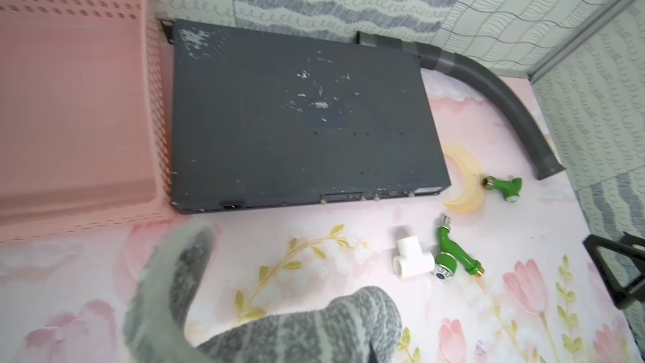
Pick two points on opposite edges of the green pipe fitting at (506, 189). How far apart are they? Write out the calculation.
Physical span ≈ 8.1 cm
Edge pixels: (484, 188), (520, 190)
Span in pixels = sqrt((520 - 484)^2 + (190 - 188)^2) = 36 px
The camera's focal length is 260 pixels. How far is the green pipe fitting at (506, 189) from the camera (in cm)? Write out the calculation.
Depth = focal length * physical span / span in pixels = 260 * 8.1 / 36 = 58.5 cm
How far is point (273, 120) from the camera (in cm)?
40.5
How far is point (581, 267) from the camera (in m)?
0.578
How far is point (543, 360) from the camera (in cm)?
47.6
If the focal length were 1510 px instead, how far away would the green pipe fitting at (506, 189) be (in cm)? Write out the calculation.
Depth = focal length * physical span / span in pixels = 1510 * 8.1 / 36 = 339.8 cm
